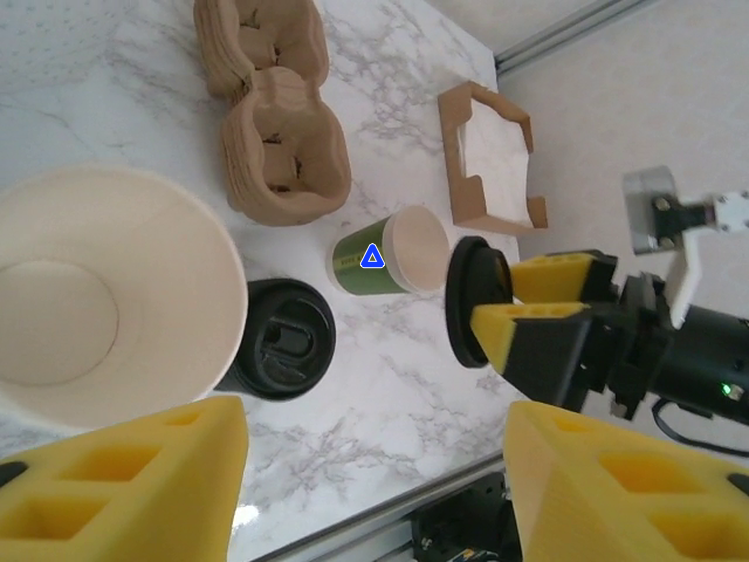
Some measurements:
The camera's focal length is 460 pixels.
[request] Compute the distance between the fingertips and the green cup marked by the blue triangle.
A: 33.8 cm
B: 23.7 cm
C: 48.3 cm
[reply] A
